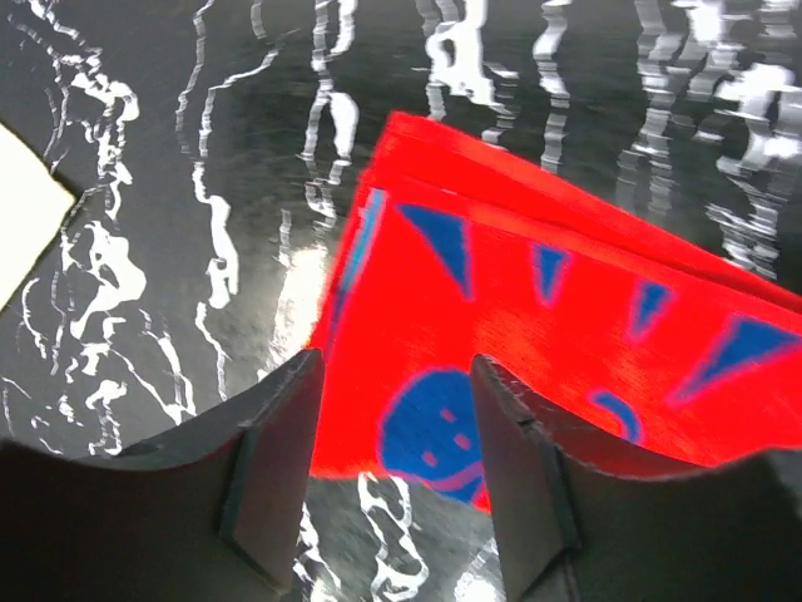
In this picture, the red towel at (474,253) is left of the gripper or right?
Right.
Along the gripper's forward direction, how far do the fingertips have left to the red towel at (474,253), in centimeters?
6.9cm.
